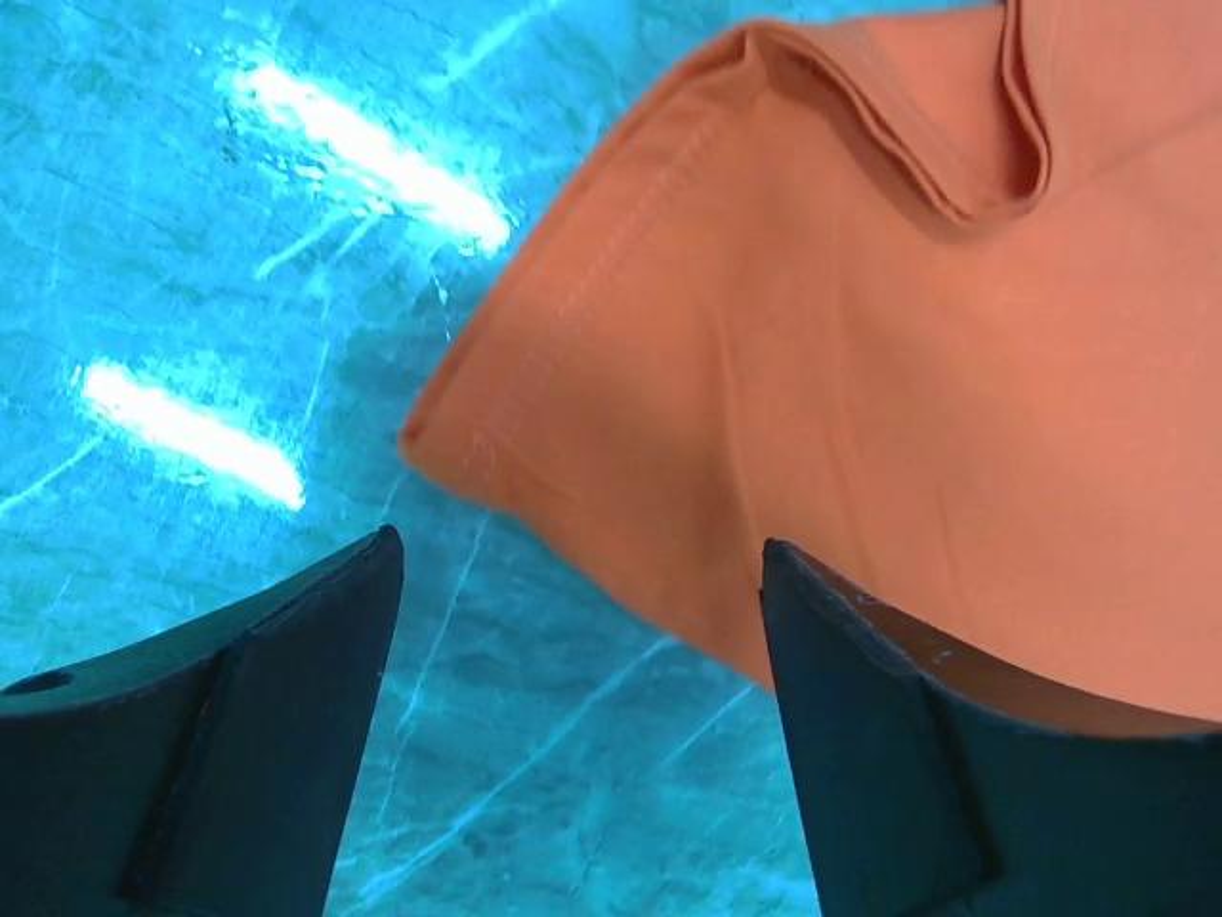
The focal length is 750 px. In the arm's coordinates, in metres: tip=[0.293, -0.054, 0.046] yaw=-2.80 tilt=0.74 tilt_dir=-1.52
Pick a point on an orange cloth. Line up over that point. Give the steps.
Orange cloth: pixel (871, 300)
Going straight down, the gripper lands at: (547, 510)
Offset right in the picture ≈ 0.085 m
Offset up in the picture ≈ 0.053 m
Picture right, in the arm's axes = (cos(yaw), sin(yaw)) = (cos(-2.80), sin(-2.80)) = (-0.942, -0.335)
Picture up, in the arm's axes = (-sin(yaw), cos(yaw)) = (0.335, -0.942)
Move = offset right · picture right + offset up · picture up = 0.085 · (-0.942, -0.335) + 0.053 · (0.335, -0.942) = (-0.062, -0.078) m
New position = tip + move = (0.293, -0.054) + (-0.062, -0.078) = (0.231, -0.132) m
Distance to move = √((-0.062)² + (-0.078)²) = 0.100 m
Lined up to begin with (within 0.02 m)? 0.100 ≥ 0.02, so no
